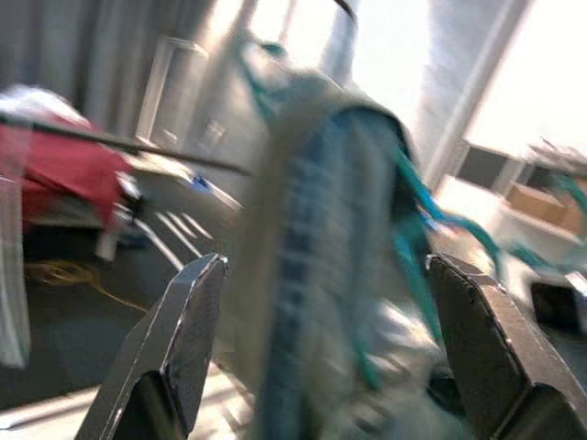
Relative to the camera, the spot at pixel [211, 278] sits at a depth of 9.6 centimetres.
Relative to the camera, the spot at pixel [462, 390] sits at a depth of 8.3 centimetres.
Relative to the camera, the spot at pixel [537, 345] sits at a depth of 6.8 centimetres.
